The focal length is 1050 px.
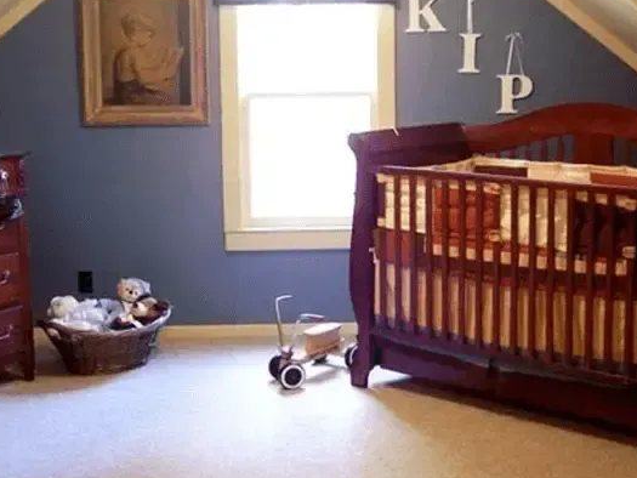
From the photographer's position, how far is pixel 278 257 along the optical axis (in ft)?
15.6

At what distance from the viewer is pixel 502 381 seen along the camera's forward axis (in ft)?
12.1

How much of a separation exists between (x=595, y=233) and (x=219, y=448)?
1.41 metres

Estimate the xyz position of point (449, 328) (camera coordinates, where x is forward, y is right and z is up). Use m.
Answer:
(3.79, 0.47, -0.32)

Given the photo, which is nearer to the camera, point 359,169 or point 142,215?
point 359,169

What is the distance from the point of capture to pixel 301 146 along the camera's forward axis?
4723 millimetres

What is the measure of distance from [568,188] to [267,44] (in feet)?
5.84

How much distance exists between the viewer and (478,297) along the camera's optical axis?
368 centimetres

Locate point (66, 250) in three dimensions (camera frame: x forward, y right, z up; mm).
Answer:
(4733, -1136, -52)

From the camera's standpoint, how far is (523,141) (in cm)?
443

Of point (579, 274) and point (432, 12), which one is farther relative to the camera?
point (432, 12)

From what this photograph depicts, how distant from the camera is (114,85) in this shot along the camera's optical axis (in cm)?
460

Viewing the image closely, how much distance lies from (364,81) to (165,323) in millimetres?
1392

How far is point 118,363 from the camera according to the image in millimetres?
4269

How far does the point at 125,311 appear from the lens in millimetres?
4433

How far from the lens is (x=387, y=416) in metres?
3.70

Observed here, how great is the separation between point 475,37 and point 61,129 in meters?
1.87

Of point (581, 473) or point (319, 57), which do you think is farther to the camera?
point (319, 57)

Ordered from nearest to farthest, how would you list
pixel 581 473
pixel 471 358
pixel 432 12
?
pixel 581 473 → pixel 471 358 → pixel 432 12

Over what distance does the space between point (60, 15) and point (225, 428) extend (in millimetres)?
2060

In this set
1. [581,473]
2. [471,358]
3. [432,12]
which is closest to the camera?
[581,473]

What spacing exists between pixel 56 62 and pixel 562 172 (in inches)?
87.7

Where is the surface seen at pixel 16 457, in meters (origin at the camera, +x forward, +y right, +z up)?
(3.38, -0.97, -0.70)
